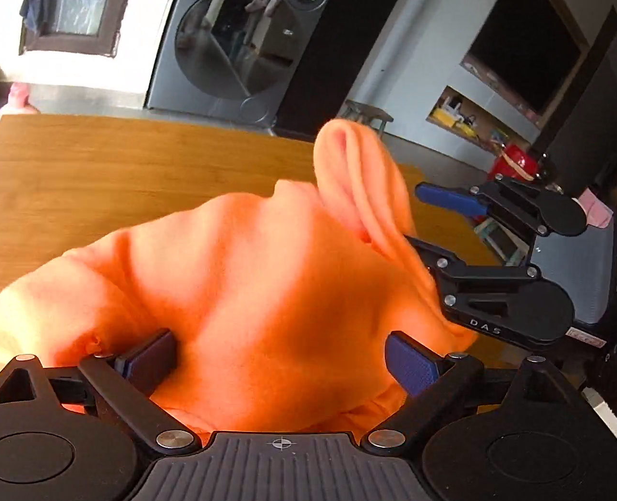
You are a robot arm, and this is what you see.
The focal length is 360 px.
Question: the depth at the surface at [403, 128]?
Answer: 2.43 metres

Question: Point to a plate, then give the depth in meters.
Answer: This photo doesn't show any plate.

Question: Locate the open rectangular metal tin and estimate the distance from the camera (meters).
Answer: I can't answer that: there isn't an open rectangular metal tin in the photo.

Question: depth of the surface at [38, 174]
Answer: 0.23 metres

